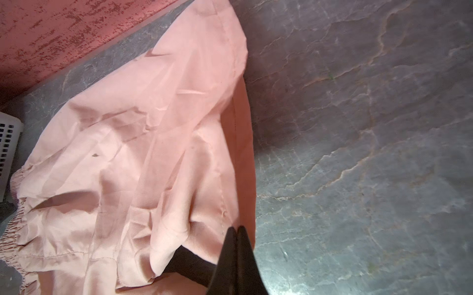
> Is the pink cloth at (133,181) leftward or rightward of the gripper?
left
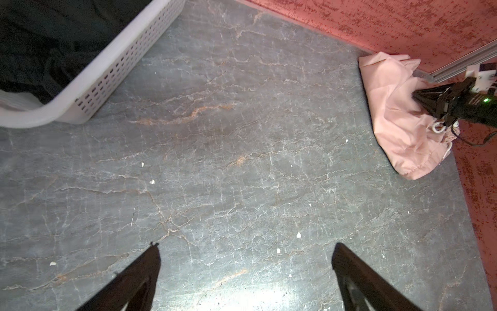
> Is the white perforated basket at (119,50) leftward or rightward of the gripper?
left
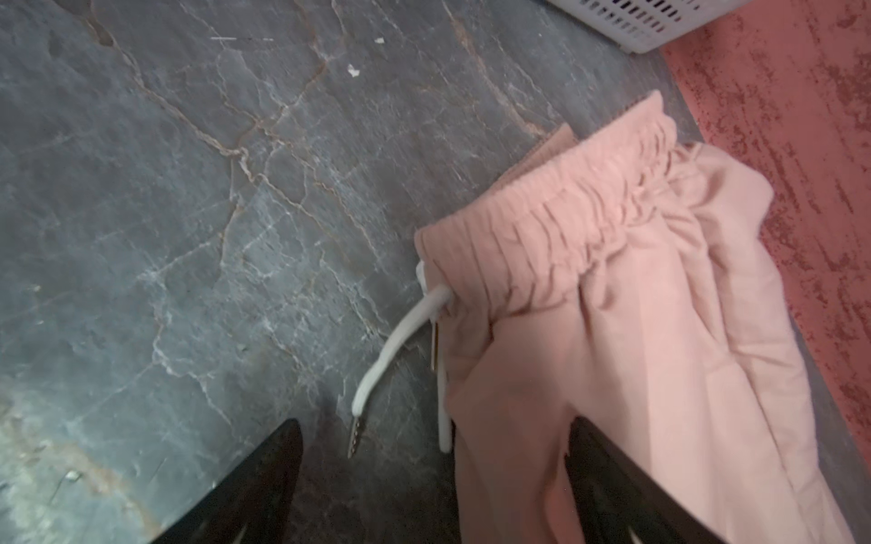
> Is the pink cloth at (615,314) leftward or rightward of the gripper?
right
